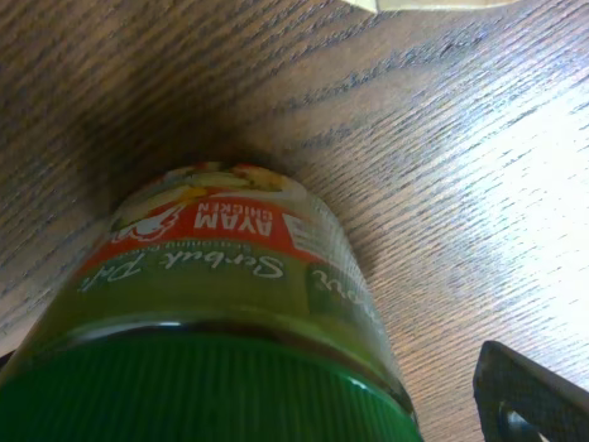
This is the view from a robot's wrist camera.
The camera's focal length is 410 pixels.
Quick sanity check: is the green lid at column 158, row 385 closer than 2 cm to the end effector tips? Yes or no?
No

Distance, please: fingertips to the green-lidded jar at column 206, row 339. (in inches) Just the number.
2.1

